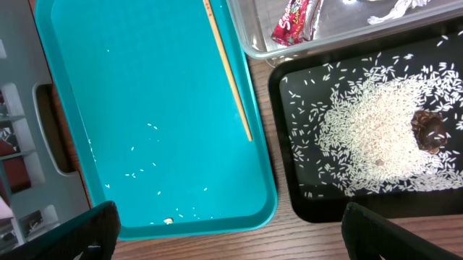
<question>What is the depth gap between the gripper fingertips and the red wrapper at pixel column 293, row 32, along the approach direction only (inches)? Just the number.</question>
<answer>8.3</answer>
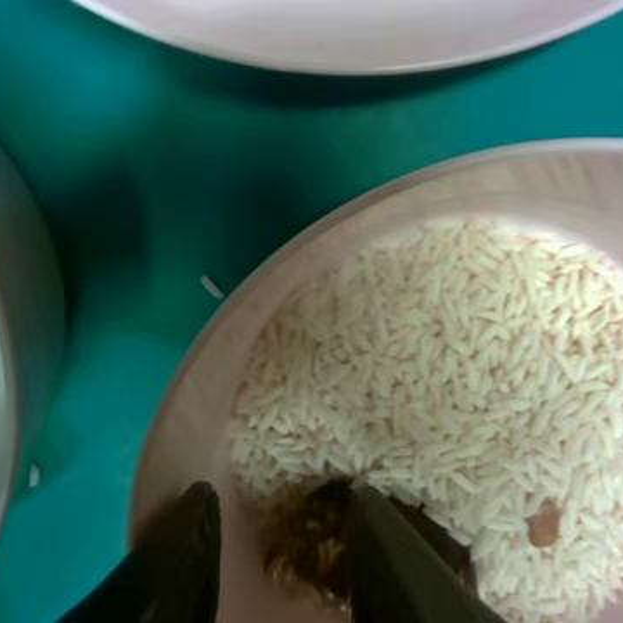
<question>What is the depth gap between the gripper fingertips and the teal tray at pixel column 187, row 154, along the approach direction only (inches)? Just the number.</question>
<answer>1.8</answer>
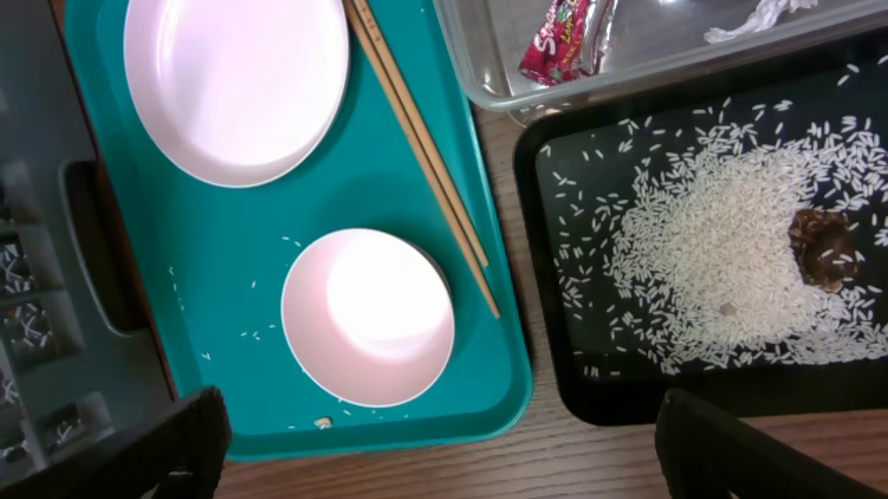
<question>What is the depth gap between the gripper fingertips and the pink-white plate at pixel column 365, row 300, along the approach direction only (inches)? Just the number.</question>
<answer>8.5</answer>
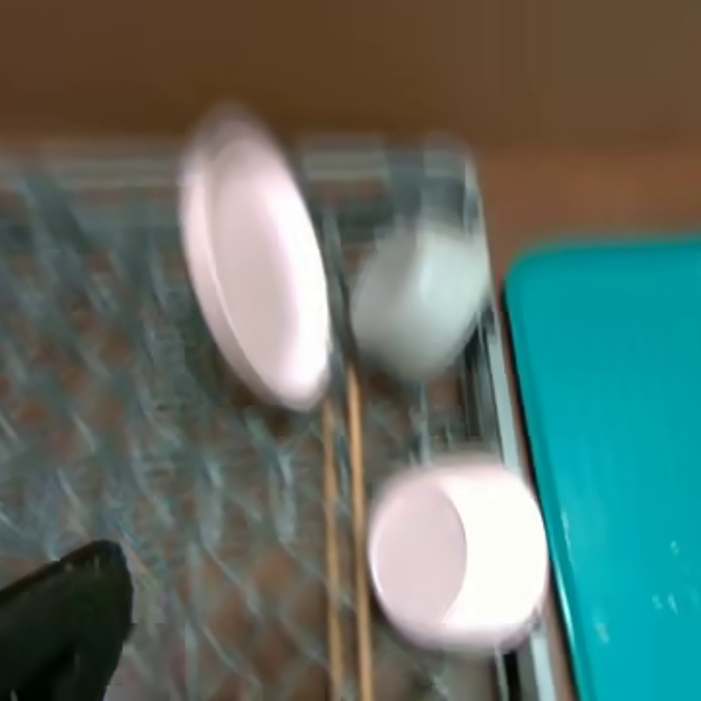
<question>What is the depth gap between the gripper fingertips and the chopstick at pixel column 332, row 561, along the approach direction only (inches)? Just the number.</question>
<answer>10.2</answer>
